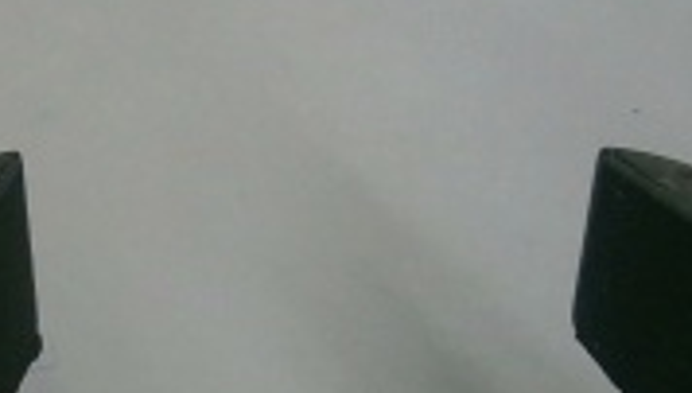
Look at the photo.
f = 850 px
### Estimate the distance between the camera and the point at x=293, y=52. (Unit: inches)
7.5

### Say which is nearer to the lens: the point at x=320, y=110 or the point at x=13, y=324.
point at x=13, y=324

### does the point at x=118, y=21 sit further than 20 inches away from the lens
nope

